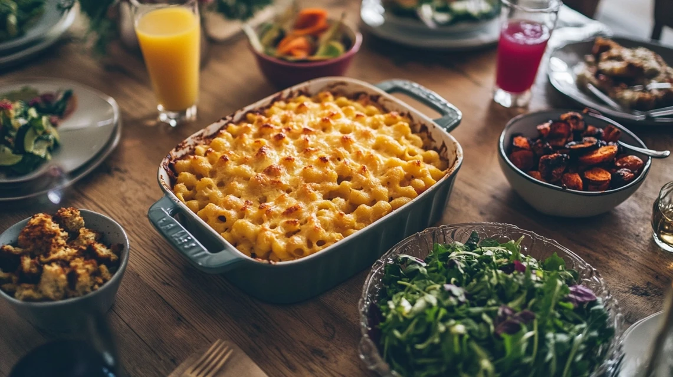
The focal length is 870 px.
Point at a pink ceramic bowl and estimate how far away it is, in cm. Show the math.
Position in the image: (307, 68)
Edge pixels: (263, 74), (359, 48)
Size in pixels = sqrt((359 - 263)^2 + (74 - 48)^2) = 99 px
Physical size ≈ 12.5 cm
Distance = focal length * physical size / size in pixels = 870 * 12.5 / 99 = 109.8 cm
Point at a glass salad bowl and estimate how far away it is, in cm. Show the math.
Position in the image: (499, 234)
Edge pixels: (366, 283), (606, 285)
Size in pixels = sqrt((606 - 366)^2 + (285 - 283)^2) = 240 px
Physical size ≈ 22.7 cm
Distance = focal length * physical size / size in pixels = 870 * 22.7 / 240 = 82.3 cm
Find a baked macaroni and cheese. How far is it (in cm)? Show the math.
Position in the image: (305, 174)
Edge pixels: (177, 196), (436, 152)
Size in pixels = sqrt((436 - 177)^2 + (196 - 152)^2) = 263 px
Physical size ≈ 26.8 cm
Distance = focal length * physical size / size in pixels = 870 * 26.8 / 263 = 88.7 cm
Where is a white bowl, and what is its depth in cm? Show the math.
Position in the image: (556, 192)
Edge pixels: (498, 149), (630, 195)
Size in pixels = sqrt((630 - 498)^2 + (195 - 149)^2) = 140 px
Physical size ≈ 14.7 cm
Distance = focal length * physical size / size in pixels = 870 * 14.7 / 140 = 91.3 cm
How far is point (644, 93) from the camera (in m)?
1.043
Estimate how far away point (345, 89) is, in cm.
102.4
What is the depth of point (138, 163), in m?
1.032
